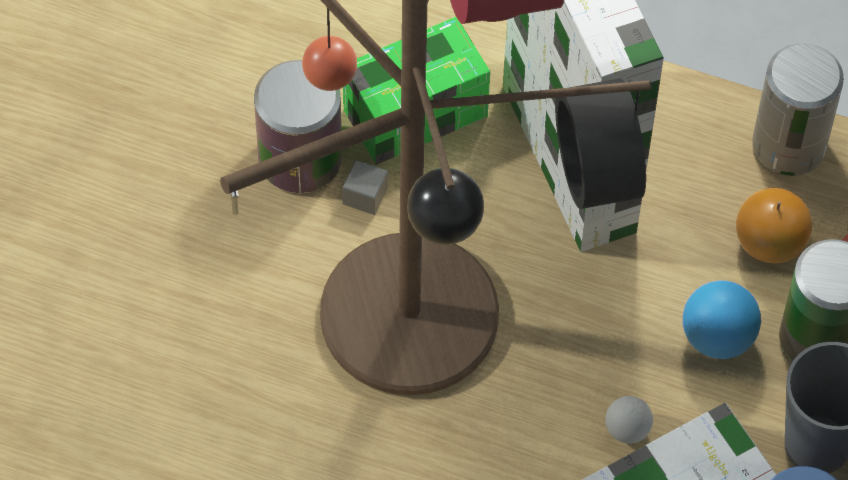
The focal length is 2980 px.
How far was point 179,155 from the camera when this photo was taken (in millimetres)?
2643

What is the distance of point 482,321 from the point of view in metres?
2.55

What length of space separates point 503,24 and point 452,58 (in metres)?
0.13

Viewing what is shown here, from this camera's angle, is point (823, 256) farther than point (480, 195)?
Yes

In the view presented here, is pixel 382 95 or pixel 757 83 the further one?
pixel 757 83

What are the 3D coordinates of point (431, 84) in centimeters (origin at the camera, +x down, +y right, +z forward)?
(-13.5, 0.7, 259.0)

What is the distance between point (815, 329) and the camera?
2.48 m

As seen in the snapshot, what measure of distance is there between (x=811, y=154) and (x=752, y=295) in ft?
0.52

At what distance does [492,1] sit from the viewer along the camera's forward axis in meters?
2.21

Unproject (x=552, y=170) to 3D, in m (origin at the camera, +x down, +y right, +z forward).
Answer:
(-0.061, 0.112, 2.602)

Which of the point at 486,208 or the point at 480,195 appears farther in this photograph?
the point at 486,208

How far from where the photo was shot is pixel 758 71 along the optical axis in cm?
349.7

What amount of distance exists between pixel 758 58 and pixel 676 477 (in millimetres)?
1141

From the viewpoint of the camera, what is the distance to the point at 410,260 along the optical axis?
2.46 m

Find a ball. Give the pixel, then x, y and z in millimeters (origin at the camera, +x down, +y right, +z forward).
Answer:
(629,419), at (149, 171, 2481)

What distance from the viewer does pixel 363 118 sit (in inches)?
102.73

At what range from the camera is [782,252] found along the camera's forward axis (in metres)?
2.56

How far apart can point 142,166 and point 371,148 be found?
0.20 metres
